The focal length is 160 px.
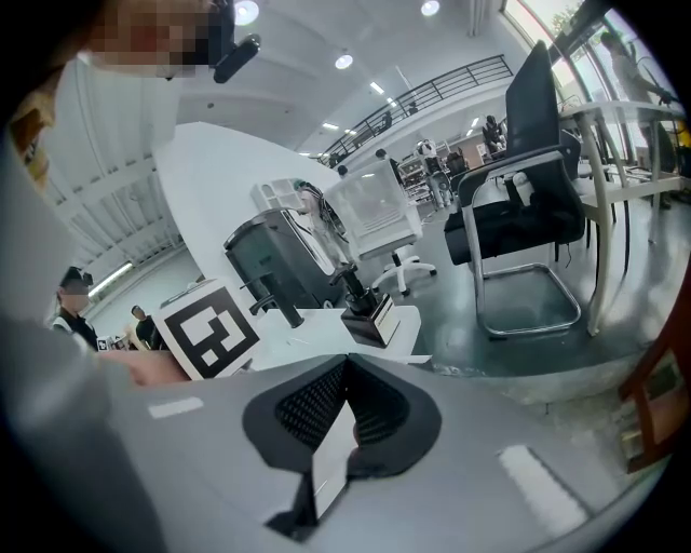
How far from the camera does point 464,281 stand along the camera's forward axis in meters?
0.923

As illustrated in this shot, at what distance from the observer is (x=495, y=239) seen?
37.1cm

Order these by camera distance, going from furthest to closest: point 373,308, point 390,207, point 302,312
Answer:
point 390,207 > point 302,312 > point 373,308

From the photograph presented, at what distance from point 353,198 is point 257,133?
6.422 metres

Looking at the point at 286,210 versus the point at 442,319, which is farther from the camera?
the point at 286,210

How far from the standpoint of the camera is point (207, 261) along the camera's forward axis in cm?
113.4

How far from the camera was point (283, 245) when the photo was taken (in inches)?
48.50

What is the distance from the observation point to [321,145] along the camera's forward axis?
533.6cm

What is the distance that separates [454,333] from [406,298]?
17.28 inches

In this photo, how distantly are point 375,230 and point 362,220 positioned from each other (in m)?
0.106

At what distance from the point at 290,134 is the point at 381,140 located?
3.409 m

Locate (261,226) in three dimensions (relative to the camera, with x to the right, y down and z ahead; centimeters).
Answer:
(-65.2, -36.6, 113.1)

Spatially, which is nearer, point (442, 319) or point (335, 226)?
point (442, 319)

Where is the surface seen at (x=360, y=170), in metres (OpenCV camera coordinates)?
(0.069, -0.570, 0.801)

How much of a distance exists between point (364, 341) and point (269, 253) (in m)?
1.154

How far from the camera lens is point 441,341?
2.203 ft

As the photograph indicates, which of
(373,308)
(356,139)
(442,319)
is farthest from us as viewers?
(356,139)

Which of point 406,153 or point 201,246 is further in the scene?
point 406,153

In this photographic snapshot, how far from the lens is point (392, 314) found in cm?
25.6

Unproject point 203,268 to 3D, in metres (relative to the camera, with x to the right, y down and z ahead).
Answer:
(-1.200, -0.049, 1.099)

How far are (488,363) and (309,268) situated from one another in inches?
52.33

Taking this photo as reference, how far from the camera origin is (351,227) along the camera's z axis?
1.074 m

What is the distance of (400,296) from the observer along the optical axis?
1.140 m
